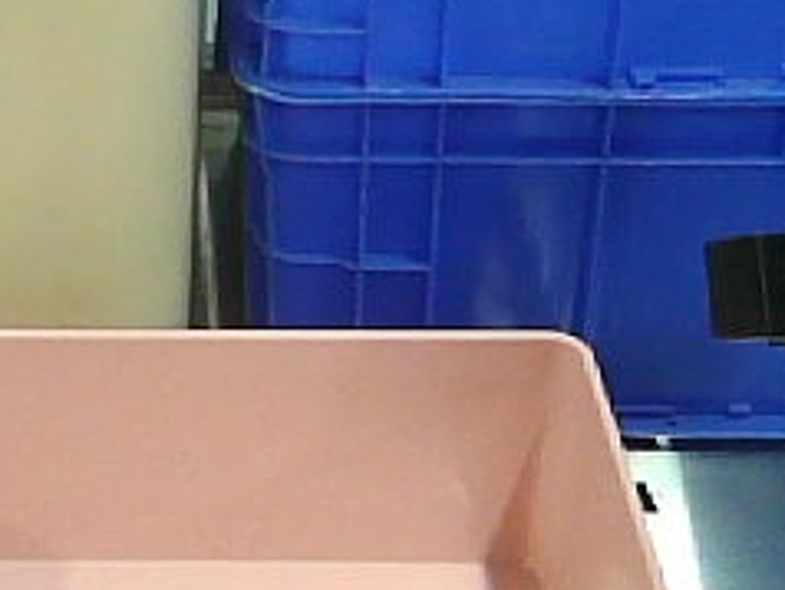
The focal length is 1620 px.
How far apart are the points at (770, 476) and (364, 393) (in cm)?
20.2
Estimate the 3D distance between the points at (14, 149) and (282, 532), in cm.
17.6
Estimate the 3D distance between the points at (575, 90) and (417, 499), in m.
0.164
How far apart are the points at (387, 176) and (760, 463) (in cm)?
20.5
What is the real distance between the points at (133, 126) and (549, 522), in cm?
21.4
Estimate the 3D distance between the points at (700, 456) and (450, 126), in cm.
18.5
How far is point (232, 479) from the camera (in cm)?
60.4
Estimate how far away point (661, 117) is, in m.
0.622
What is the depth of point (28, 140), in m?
0.602
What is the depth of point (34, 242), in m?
0.622
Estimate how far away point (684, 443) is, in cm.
68.2
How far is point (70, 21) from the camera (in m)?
0.579
